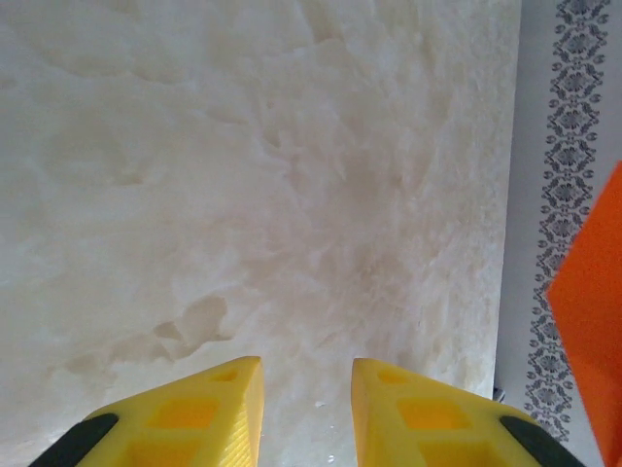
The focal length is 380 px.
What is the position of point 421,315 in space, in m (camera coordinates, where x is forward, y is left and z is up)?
(0.397, -0.121, -0.082)

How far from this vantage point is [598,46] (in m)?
0.599

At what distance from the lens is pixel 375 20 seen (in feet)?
0.940

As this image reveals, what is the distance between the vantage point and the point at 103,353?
155 millimetres

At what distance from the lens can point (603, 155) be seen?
59.9 cm

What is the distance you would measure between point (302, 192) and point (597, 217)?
187mm

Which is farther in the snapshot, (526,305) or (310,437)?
(526,305)

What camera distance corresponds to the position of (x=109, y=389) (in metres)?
0.158

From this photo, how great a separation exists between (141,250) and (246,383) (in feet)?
0.359

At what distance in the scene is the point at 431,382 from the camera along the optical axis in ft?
0.251

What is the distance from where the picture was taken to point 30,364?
0.447ft

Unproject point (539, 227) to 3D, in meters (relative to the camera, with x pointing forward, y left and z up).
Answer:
(0.657, -0.408, 0.017)

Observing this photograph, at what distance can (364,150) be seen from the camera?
0.951ft

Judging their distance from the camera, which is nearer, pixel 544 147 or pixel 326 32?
pixel 326 32

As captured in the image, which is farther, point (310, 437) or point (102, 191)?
point (310, 437)

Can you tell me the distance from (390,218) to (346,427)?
174 mm

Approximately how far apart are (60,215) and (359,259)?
20.7 centimetres
